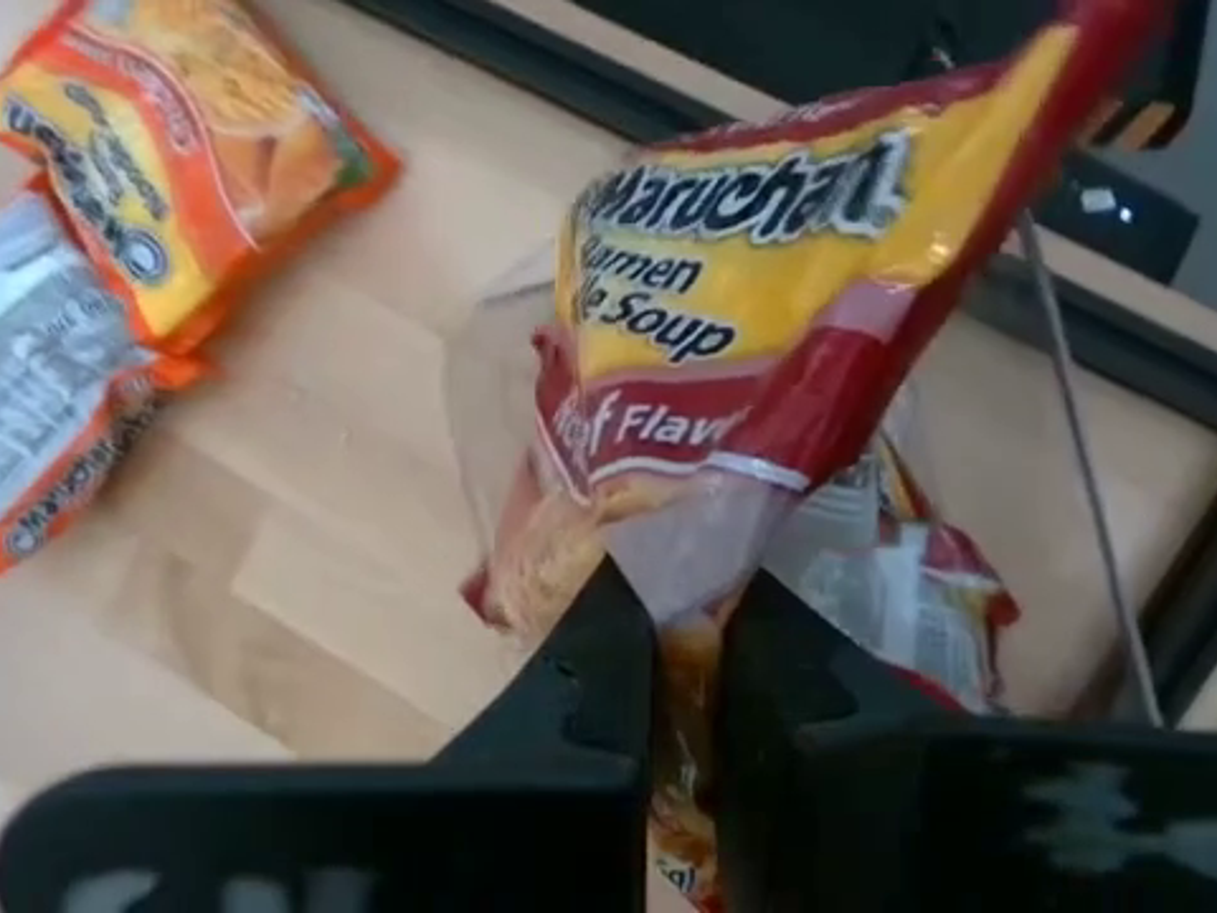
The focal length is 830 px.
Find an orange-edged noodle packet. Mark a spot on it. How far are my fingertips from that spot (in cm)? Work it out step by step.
Where the fingertips would meet: at (652, 599), depth: about 10.9 cm
Orange-edged noodle packet: at (196, 140), depth: about 31.4 cm
Forward = object depth - fingertip depth = 31.4 - 10.9 = 20.5 cm
Right of the fingertips: about -15.5 cm
Down from the fingertips: about -14.1 cm
Straight-line distance = sqrt(forward^2 + right^2 + down^2) = sqrt(20.5^2 + (-15.5)^2 + (-14.1)^2) = 29.3 cm
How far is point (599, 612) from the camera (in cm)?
8.4
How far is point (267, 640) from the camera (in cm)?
35.4
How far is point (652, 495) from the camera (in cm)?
9.0
